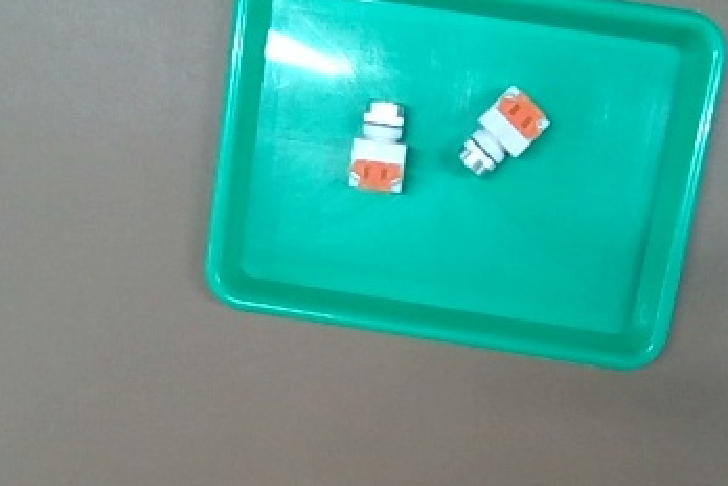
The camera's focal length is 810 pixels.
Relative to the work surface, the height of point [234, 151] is 0.6 inches.
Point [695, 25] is 0.9 inches above the work surface.
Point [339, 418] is 0.0 inches above the work surface.
